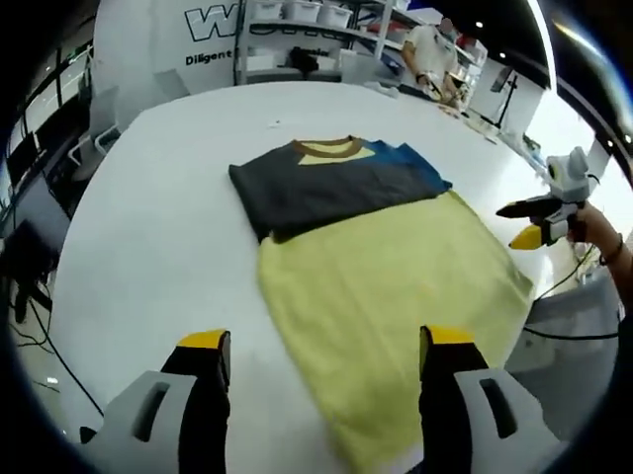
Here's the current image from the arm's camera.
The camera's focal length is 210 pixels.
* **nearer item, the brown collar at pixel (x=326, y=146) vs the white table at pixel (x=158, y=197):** the white table
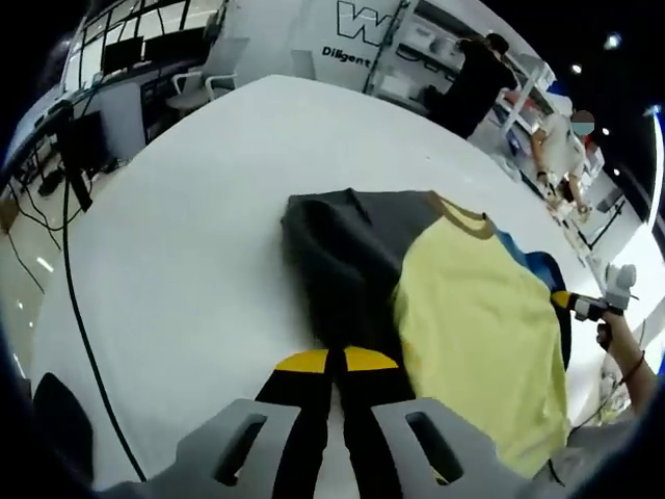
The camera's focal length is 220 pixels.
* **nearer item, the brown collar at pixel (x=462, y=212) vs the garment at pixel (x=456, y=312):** the garment
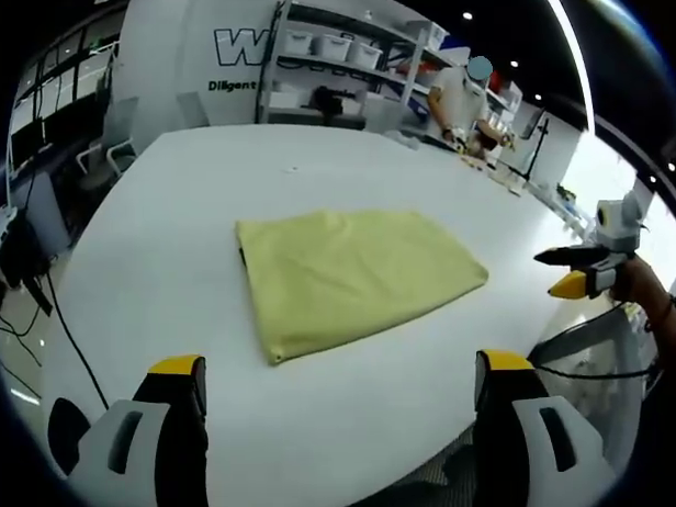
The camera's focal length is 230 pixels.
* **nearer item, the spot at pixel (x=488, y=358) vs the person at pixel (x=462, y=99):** the spot at pixel (x=488, y=358)
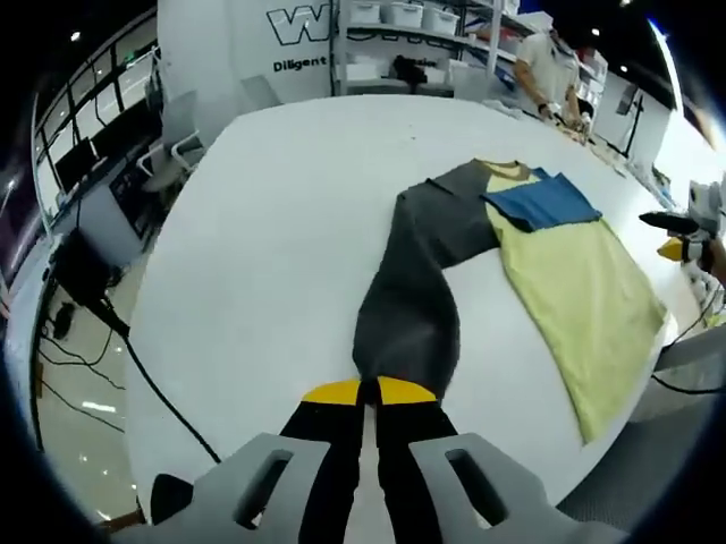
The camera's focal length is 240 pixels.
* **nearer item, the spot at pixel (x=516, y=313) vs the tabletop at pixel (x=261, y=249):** the spot at pixel (x=516, y=313)
